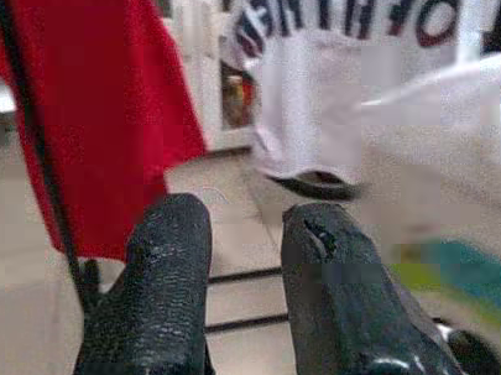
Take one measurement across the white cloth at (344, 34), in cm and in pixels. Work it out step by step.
True span ~ 38.6 cm
Opposite edges: (227, 29), (478, 40)
Span in the image = sqrt((478 - 227)**2 + (40 - 29)**2) = 251 px
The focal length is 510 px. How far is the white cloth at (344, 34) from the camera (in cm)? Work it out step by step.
Depth = focal length * true span / span in the image = 510 * 38.6 / 251 = 78.4 cm
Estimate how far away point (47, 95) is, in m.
0.741
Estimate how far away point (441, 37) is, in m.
0.727
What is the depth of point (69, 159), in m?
0.781
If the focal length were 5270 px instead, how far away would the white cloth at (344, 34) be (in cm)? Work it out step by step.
Depth = focal length * true span / span in the image = 5270 * 38.6 / 251 = 810.4 cm
